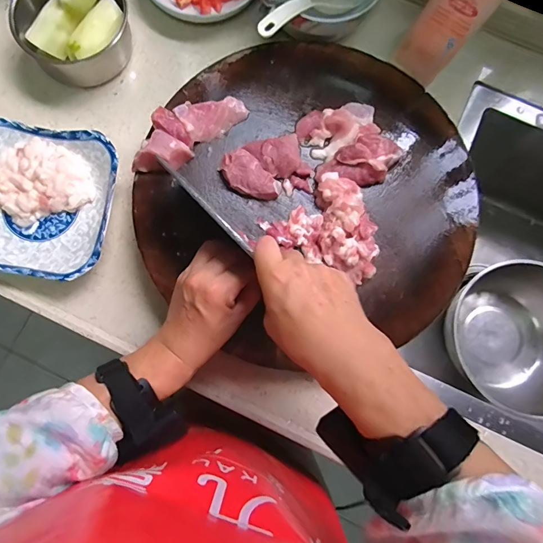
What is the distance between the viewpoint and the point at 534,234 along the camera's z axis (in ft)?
2.38

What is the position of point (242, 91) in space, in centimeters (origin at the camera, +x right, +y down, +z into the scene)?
(-3.6, -21.5, 45.0)

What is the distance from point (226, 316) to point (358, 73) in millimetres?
366

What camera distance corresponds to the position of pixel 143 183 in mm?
416

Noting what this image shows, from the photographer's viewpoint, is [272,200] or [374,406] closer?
[374,406]

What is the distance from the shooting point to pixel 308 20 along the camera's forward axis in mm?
457

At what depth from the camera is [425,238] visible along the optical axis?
0.45m

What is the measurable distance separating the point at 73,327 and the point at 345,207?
0.33 m

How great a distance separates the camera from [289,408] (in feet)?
1.45

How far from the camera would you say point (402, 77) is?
0.50 meters

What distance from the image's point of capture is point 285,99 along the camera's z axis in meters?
0.45

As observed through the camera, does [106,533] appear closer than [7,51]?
Yes

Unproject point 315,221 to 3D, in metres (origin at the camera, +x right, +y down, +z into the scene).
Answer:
(0.046, -0.054, 0.420)

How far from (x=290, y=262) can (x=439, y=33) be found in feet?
1.03

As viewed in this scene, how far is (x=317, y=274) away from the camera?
0.30m

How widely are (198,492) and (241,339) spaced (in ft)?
0.57

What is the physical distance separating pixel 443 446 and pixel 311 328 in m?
0.10

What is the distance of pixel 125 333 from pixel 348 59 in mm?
435

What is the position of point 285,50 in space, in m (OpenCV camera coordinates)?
(0.015, -0.270, 0.466)

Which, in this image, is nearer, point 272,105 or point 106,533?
point 106,533

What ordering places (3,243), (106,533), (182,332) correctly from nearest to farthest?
(106,533), (182,332), (3,243)

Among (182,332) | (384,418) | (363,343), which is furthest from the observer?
(182,332)

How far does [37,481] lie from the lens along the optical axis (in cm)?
24.9
